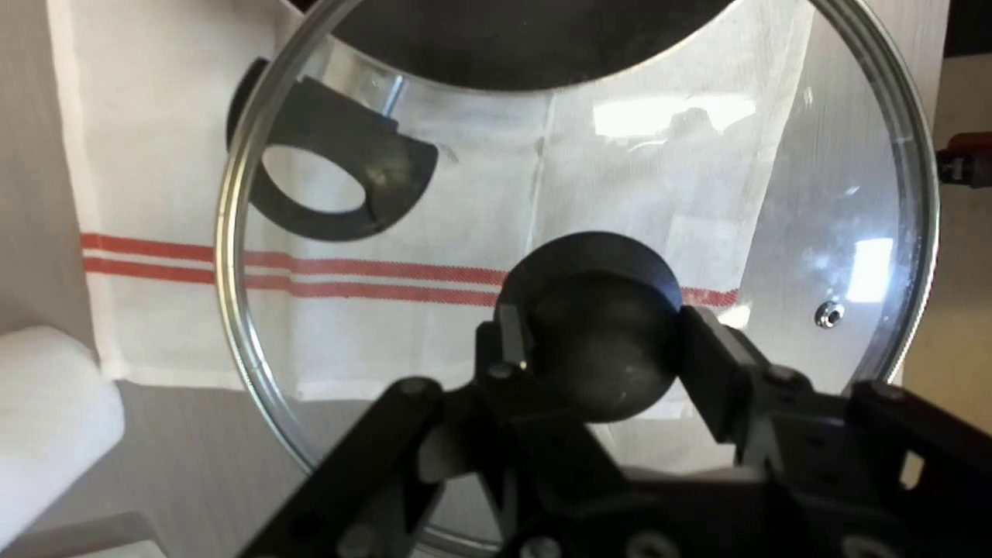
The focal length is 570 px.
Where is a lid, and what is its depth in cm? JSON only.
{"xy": [456, 134], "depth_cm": 32.6}
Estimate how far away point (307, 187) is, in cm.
32.7
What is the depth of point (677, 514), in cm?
8.9
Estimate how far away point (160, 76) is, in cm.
31.6
